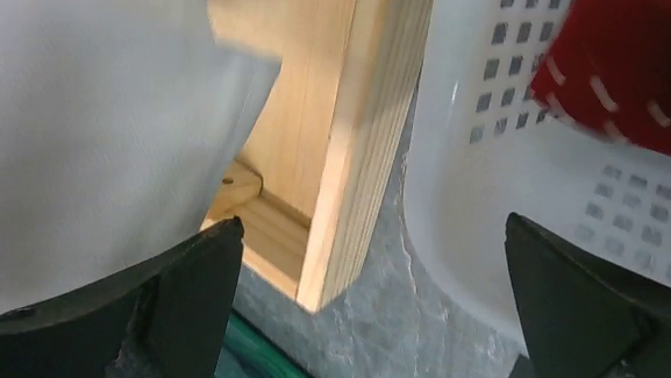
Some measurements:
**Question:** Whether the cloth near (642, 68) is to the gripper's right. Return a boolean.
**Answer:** True

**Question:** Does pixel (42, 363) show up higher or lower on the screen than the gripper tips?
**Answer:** Lower

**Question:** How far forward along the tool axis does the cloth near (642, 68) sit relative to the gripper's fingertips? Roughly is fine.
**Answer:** 0.03 metres

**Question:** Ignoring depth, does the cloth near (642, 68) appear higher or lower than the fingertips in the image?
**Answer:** Higher

